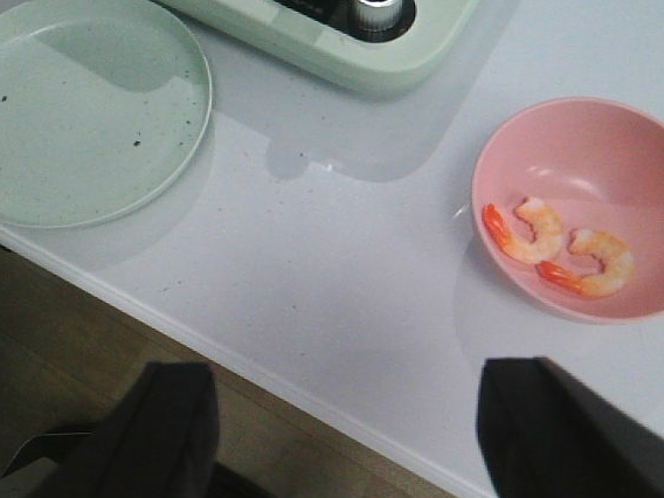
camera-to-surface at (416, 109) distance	40.4 centimeters.
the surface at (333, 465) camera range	106.9 centimeters.
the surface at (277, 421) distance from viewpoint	109.4 centimeters.
